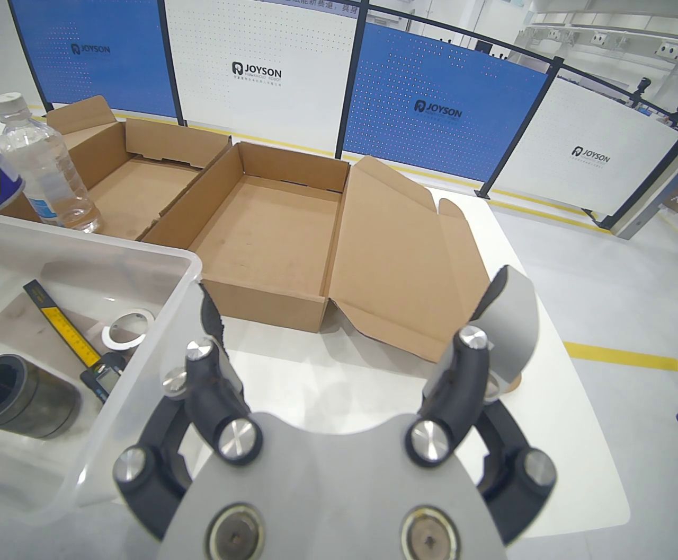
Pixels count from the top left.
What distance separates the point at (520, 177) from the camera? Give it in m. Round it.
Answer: 2.3
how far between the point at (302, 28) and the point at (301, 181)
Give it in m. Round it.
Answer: 2.0
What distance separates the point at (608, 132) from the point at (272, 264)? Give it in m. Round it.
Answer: 3.0
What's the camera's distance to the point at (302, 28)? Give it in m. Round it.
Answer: 1.7
